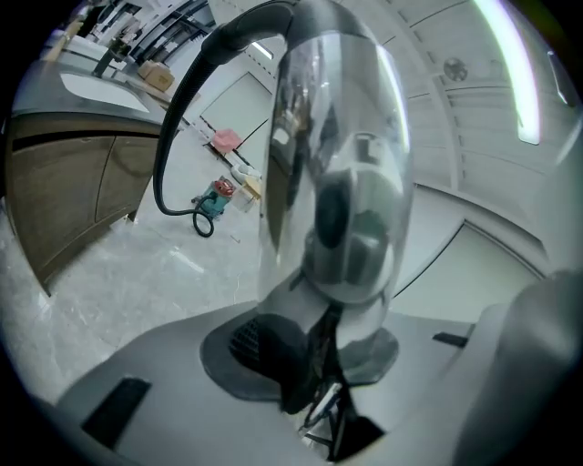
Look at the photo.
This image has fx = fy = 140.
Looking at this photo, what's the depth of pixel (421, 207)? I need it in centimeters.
162cm
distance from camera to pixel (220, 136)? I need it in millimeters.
3158mm
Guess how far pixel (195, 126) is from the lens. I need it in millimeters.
2924mm
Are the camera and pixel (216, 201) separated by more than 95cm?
Yes
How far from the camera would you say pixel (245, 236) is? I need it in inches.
79in
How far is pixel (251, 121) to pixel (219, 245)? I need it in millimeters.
4212mm
